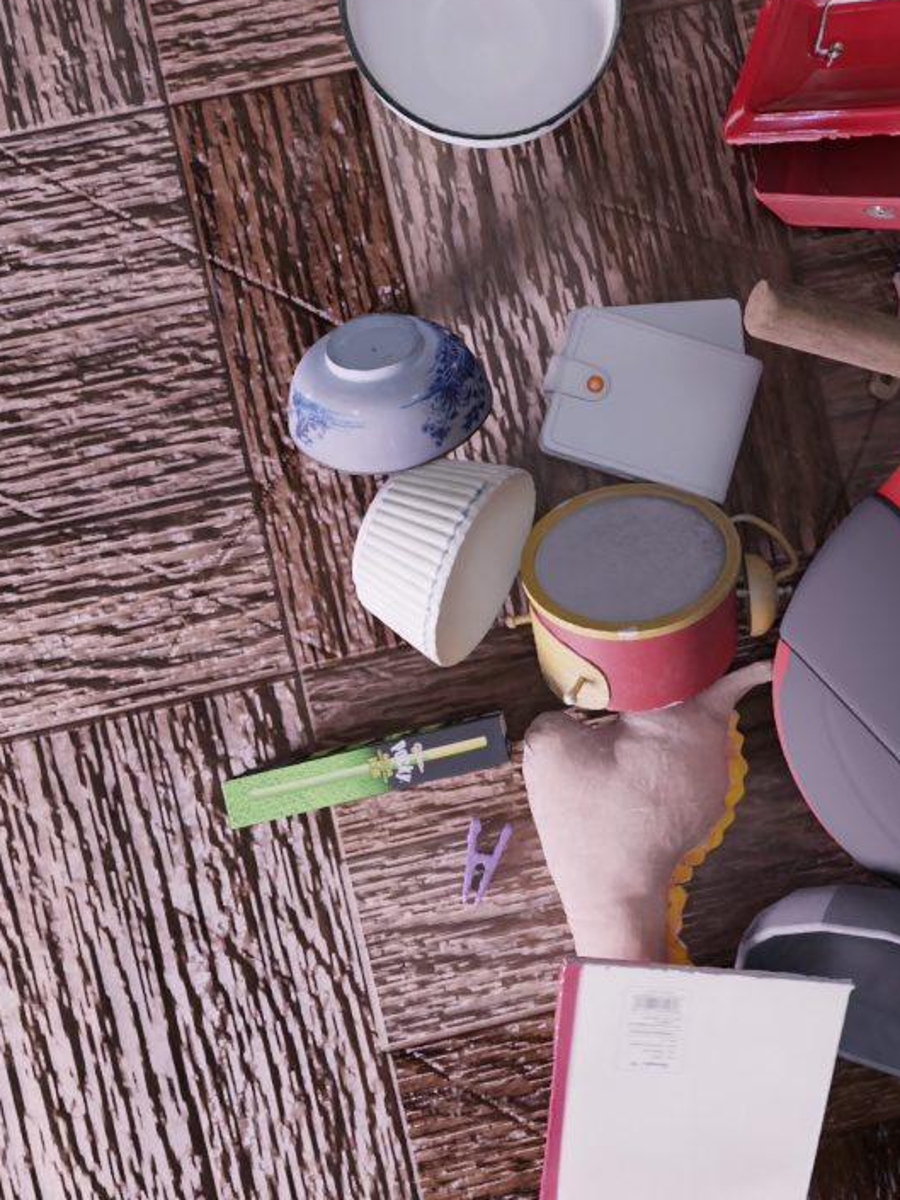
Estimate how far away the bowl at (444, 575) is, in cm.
85.1
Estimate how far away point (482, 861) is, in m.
0.888
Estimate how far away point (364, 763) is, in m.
0.844
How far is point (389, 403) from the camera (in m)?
0.822
